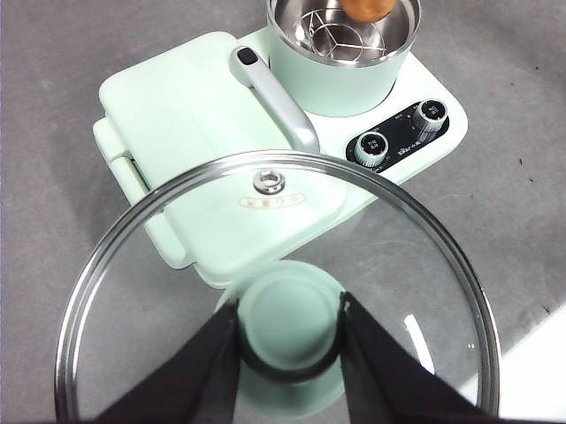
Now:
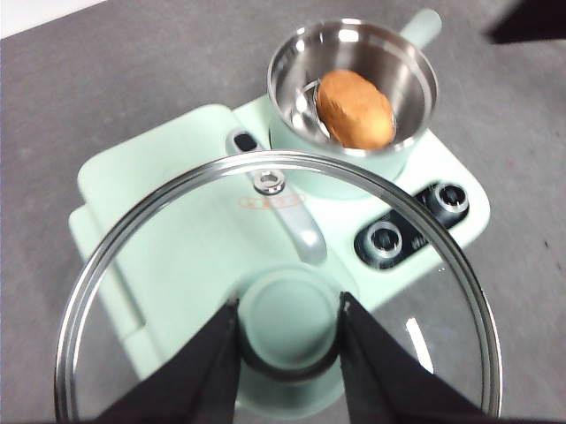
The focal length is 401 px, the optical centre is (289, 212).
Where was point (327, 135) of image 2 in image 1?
[322, 55]
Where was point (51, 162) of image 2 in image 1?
[71, 91]
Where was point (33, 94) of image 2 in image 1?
[50, 32]
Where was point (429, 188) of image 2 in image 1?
[413, 105]
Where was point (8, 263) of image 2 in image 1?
[37, 177]
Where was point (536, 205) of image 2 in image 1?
[513, 128]
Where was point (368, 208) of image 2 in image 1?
[359, 123]
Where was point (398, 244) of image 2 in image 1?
[384, 149]
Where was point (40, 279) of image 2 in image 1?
[66, 190]
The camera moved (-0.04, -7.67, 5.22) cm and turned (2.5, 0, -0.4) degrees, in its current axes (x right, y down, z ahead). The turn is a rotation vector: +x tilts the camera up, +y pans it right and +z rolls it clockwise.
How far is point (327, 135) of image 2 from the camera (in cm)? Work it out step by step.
Same point in image 1: (322, 55)
Lens distortion: small
Corrected for the turn = (322, 55) rotated by (-2.5, 0, 0.4) degrees = (322, 75)
Shift in y = 75 - 135 = -60 px
Pixels from centre = 75 - 212 = -137 px
Depth = (focal length × move down - pixels from centre × move ahead) / shift = (401 × (-7.67) - (-137) × 5.22) / (-60) = (-3075.67 - (-715.14)) / (-60) = -2360.53 / (-60) = 39.3 cm
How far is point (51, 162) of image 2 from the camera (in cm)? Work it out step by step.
Same point in image 1: (71, 91)
Lens distortion: small
Corrected for the turn = (71, 91) rotated by (-2.5, 0, 0.4) degrees = (74, 108)
Shift in y = 108 - 162 = -54 px
Pixels from centre = 108 - 212 = -104 px
Depth = (focal length × move down - pixels from centre × move ahead) / shift = (401 × (-7.67) - (-104) × 5.22) / (-54) = (-3075.67 - (-542.88)) / (-54) = -2532.79 / (-54) = 46.9 cm
